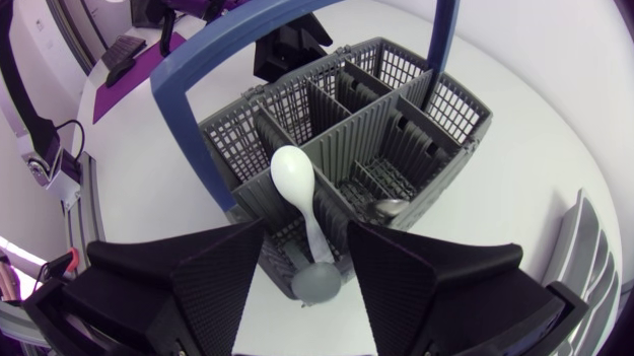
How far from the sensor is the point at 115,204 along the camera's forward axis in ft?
0.867

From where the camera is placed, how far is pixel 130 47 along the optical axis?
530 mm

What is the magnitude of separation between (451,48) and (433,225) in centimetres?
44.2

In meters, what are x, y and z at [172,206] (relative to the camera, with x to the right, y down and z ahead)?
(-0.189, 0.040, 0.261)

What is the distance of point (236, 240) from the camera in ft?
0.237

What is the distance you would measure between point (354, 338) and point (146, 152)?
0.398 metres

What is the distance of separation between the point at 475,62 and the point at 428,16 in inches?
8.66

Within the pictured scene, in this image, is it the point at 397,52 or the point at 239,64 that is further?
the point at 239,64

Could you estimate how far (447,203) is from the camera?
9.69 inches

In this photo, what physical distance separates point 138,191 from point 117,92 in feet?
1.307

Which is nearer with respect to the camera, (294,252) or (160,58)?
(294,252)

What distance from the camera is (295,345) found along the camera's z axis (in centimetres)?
18.4

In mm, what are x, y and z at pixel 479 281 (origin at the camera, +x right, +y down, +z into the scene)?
(37, 24, 39)

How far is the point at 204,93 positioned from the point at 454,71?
488 mm

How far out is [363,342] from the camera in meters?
0.182

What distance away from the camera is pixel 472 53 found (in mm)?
408

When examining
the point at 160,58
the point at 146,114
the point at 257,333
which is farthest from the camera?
the point at 160,58

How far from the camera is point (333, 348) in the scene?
18.1cm

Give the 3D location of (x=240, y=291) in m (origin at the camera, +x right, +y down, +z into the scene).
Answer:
(-0.028, 0.043, 0.075)

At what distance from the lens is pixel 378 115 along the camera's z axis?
0.192m

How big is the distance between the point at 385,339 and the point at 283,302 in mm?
164

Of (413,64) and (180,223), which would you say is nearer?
(413,64)

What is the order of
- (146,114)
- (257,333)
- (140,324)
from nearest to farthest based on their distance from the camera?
(140,324) → (257,333) → (146,114)
